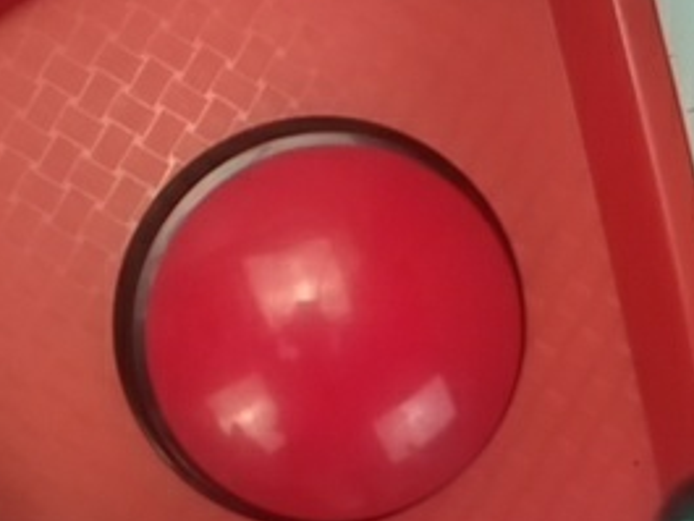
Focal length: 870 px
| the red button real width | 2.9 inches. |
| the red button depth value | 6.1 inches. |
